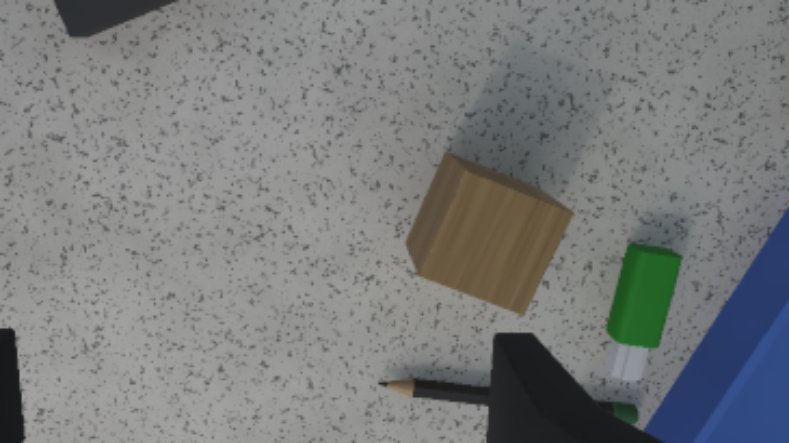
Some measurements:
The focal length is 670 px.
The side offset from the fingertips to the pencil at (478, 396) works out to 7.2 cm to the right.
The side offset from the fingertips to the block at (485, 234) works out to 6.3 cm to the right.
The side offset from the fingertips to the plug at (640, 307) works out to 12.9 cm to the right.
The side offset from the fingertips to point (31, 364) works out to 10.7 cm to the left.
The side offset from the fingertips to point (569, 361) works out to 10.9 cm to the right.
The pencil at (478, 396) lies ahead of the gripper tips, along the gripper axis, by 14.7 cm.
